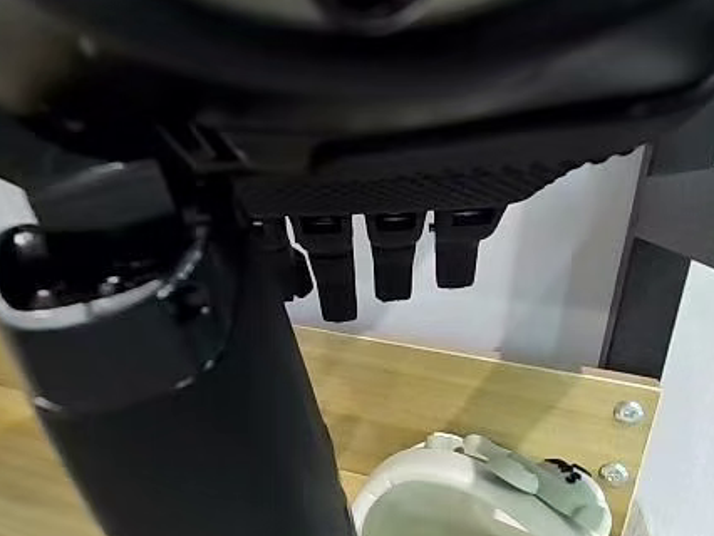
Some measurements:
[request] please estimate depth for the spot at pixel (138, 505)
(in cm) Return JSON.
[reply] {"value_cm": 5.8}
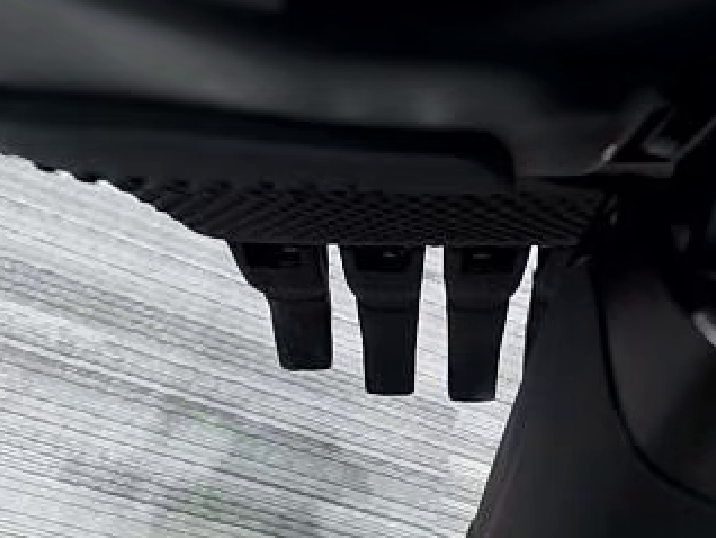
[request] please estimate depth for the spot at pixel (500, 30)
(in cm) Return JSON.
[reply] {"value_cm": 4.9}
